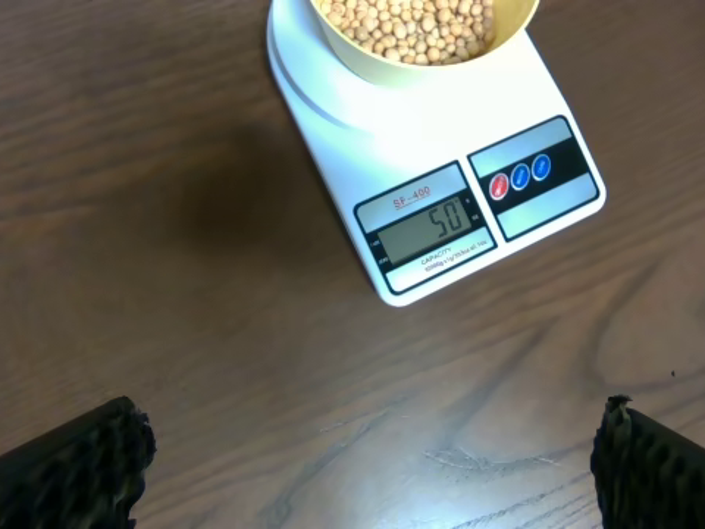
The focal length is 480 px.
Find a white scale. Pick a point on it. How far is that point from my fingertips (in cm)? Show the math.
Where the fingertips would meet: at (374, 434), depth ≈ 9.5 cm
White scale: at (457, 168), depth ≈ 27.3 cm
Forward = object depth - fingertip depth = 27.3 - 9.5 = 17.8 cm
Right of the fingertips ≈ 4.6 cm
Down from the fingertips ≈ -8.9 cm
Total distance = sqrt(forward^2 + right^2 + down^2) = sqrt(17.8^2 + 4.6^2 + (-8.9)^2) = 20.4 cm
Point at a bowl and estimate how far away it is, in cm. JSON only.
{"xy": [379, 71], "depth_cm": 22.7}
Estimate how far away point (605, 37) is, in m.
0.321
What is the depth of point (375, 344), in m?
0.274
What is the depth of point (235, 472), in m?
0.256
